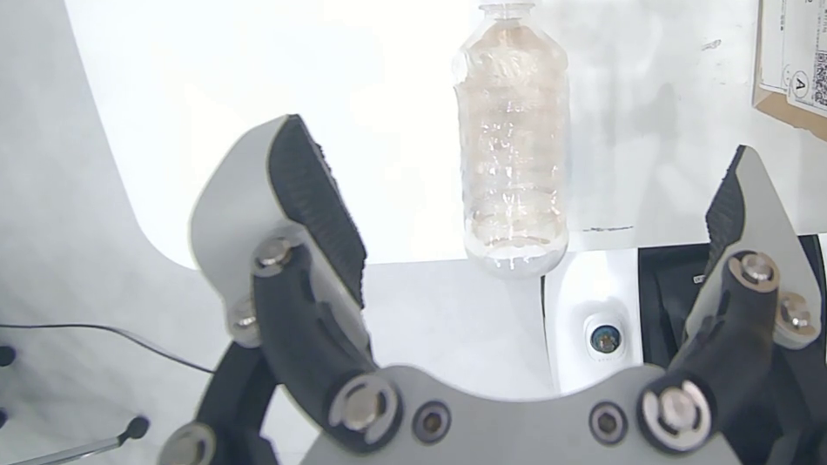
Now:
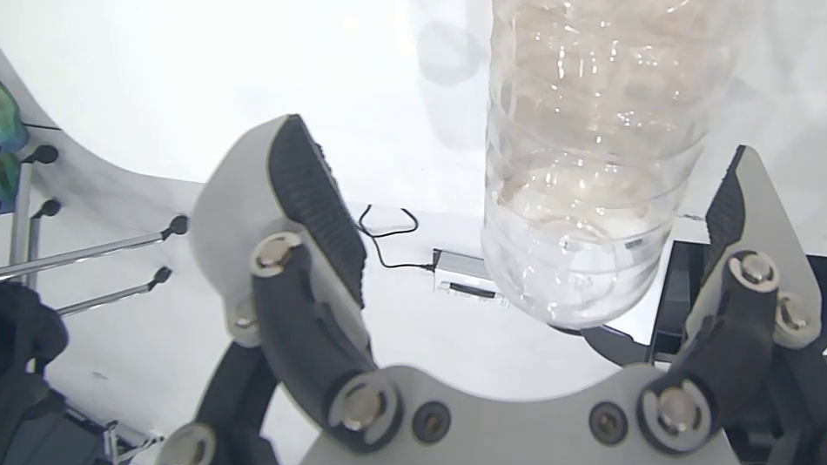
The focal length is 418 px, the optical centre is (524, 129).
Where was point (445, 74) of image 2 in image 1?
[436, 147]
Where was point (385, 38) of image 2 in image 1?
[401, 130]
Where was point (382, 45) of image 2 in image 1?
[400, 135]
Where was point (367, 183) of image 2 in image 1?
[386, 236]
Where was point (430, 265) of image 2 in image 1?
hidden
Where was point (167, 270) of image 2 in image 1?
out of view
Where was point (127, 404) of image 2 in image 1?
out of view
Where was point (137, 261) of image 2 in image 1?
out of view
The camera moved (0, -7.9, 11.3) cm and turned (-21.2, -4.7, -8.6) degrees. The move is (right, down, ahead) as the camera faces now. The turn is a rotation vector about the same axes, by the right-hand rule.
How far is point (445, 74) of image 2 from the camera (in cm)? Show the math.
Match in image 1: (436, 147)
Lens distortion: small
Corrected for the turn = (436, 147) rotated by (21.2, 4.7, 8.6) degrees = (478, -23)
Disparity in y = -23 - 74 = -97 px
Pixels from centre = -23 - 129 = -152 px
Depth = (focal length * move down - pixels from centre * move ahead) / disparity = (418 * (-7.9) - (-152) * 11.3) / (-97) = (-3302.2 - (-1717.6)) / (-97) = -1584.6 / (-97) = 16.3 cm
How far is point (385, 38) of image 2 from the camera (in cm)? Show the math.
Match in image 1: (401, 130)
Lens distortion: small
Corrected for the turn = (401, 130) rotated by (21.2, 4.7, 8.6) degrees = (443, -47)
Disparity in y = -47 - 38 = -85 px
Pixels from centre = -47 - 129 = -176 px
Depth = (focal length * move down - pixels from centre * move ahead) / disparity = (418 * (-7.9) - (-176) * 11.3) / (-85) = (-3302.2 - (-1988.8)) / (-85) = -1313.4 / (-85) = 15.5 cm
